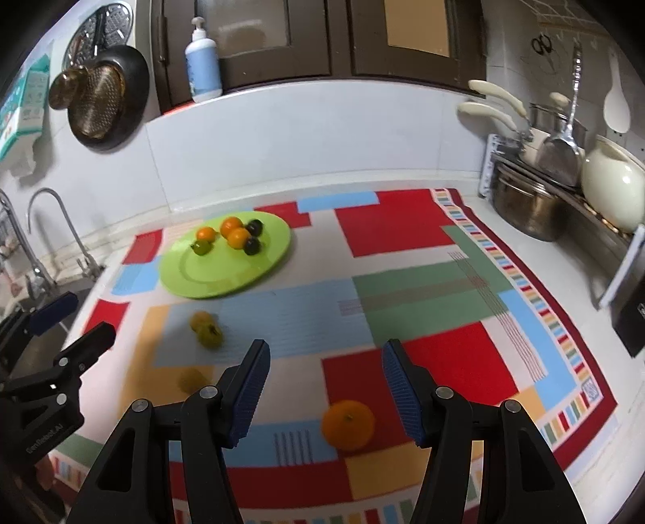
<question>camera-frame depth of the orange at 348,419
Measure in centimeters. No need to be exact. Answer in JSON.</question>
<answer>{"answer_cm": 15}</answer>
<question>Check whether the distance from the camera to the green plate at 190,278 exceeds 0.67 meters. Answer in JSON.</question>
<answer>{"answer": false}</answer>
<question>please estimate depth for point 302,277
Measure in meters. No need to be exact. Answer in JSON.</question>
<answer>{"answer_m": 0.32}</answer>
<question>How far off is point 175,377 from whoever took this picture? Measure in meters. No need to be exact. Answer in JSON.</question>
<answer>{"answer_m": 0.21}</answer>
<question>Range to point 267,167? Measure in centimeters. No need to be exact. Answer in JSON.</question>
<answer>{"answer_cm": 43}</answer>
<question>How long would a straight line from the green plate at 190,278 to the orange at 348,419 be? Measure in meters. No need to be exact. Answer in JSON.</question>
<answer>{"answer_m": 0.29}</answer>
